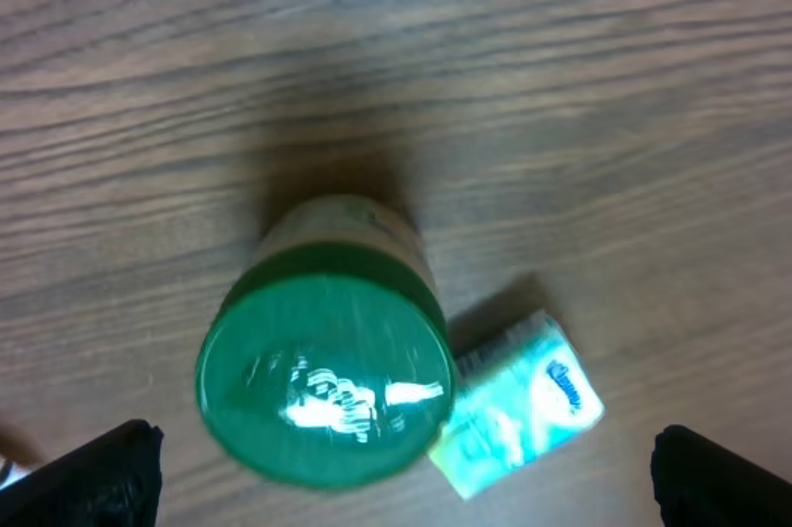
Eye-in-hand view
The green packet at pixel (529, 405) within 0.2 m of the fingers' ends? yep
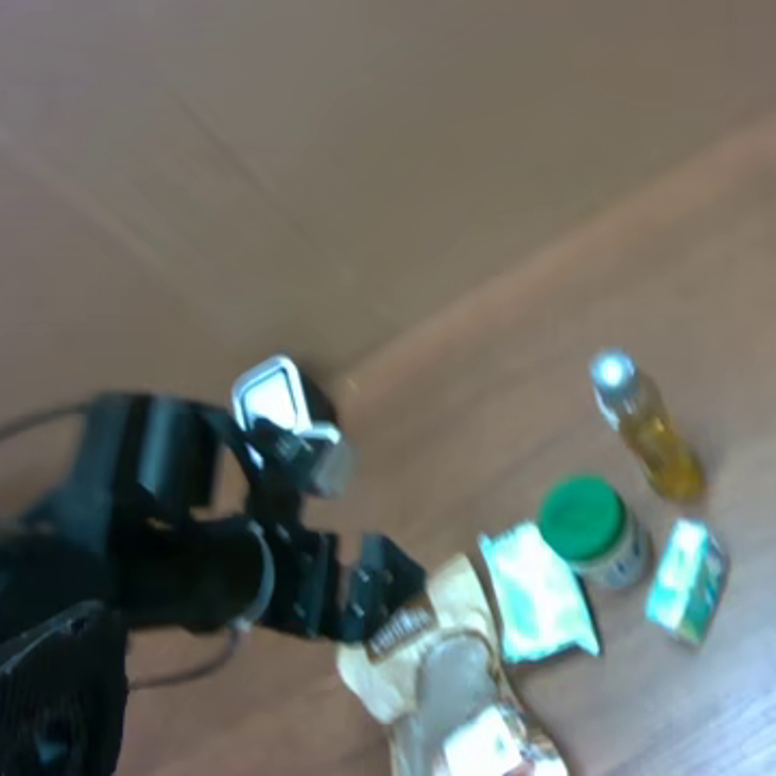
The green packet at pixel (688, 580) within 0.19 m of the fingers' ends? nope
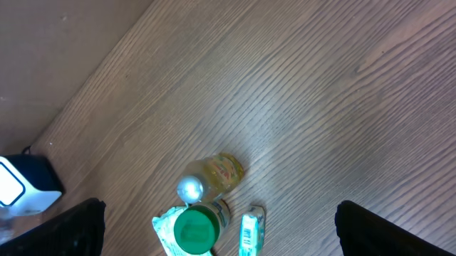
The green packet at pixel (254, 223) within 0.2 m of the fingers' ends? nope
